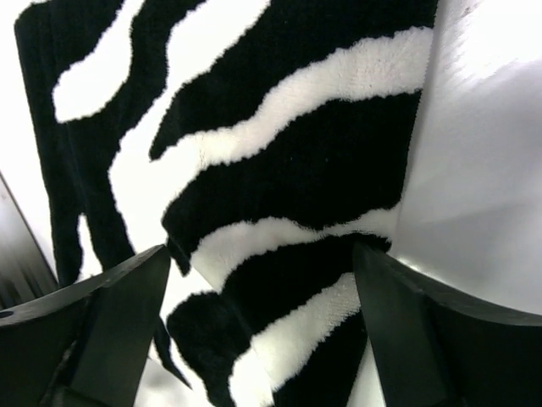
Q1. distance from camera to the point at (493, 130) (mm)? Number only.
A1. 113

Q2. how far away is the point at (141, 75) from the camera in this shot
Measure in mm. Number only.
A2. 172

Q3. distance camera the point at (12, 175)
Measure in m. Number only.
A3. 0.440

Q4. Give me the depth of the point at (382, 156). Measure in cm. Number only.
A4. 12.6

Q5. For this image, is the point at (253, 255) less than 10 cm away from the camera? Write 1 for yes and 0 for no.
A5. 0

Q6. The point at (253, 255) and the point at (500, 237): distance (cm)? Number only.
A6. 10.3

